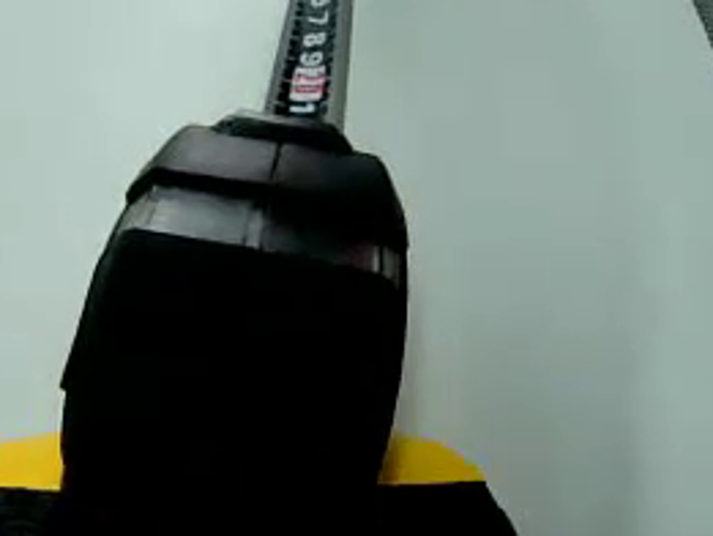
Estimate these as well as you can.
From the camera's viewpoint, the closer of the blade near x=315, y=6 and the case near x=239, y=354 is the case.
In terms of distance to the camera, between point x=547, y=529 and point x=247, y=67 the larger belongs to point x=247, y=67.
From the look of it, point x=351, y=250 is 6.9 centimeters from the camera.
From the camera's viewpoint, the farther of point x=596, y=6 and point x=113, y=217 is point x=596, y=6.
From the look of it, point x=23, y=395 is 13.8 centimeters from the camera.
A straight line from the blade near x=315, y=6 to the case near x=239, y=354 would be 16.4 centimeters long.
The segment joining point x=692, y=154 and point x=247, y=67 has a length of 18.6 centimeters.
Measured from the camera, point x=692, y=154 is 21.3 centimeters away.
